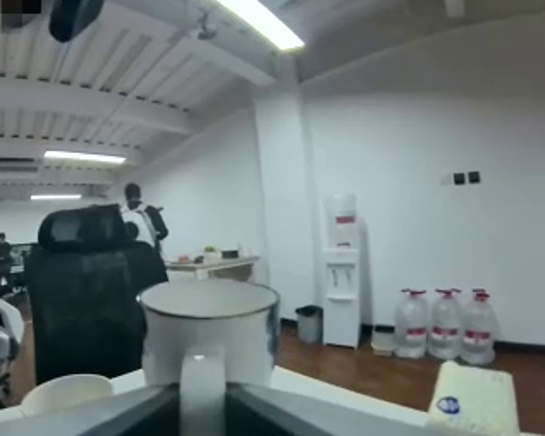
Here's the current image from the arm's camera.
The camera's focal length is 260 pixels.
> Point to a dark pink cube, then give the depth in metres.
No dark pink cube in this image
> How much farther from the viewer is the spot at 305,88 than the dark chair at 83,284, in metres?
Approximately 1.89 m
